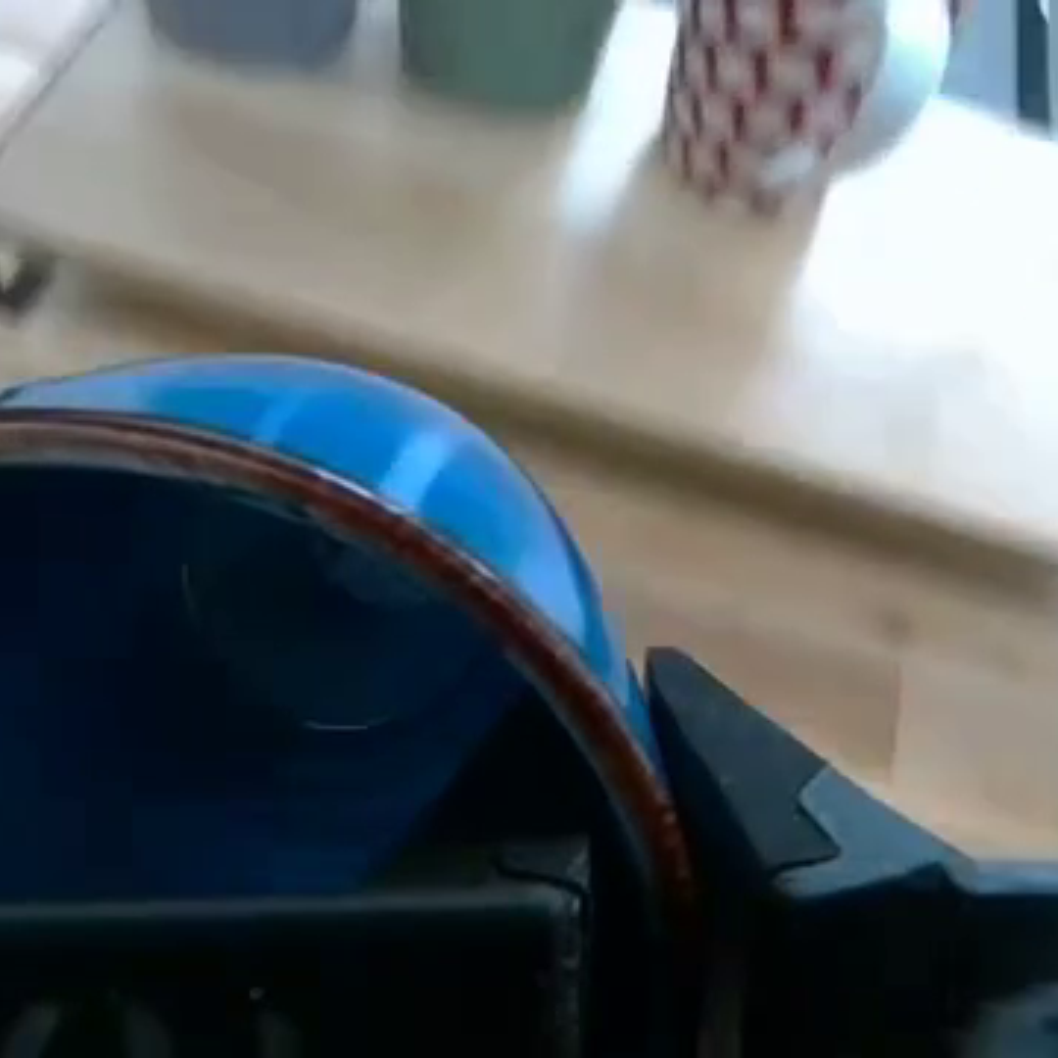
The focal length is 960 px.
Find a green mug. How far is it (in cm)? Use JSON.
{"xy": [498, 54], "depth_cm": 30.7}
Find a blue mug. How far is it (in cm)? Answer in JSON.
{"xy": [92, 642], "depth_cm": 13.2}
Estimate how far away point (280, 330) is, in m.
0.288
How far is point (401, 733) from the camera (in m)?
0.144
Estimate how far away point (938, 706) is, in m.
0.309
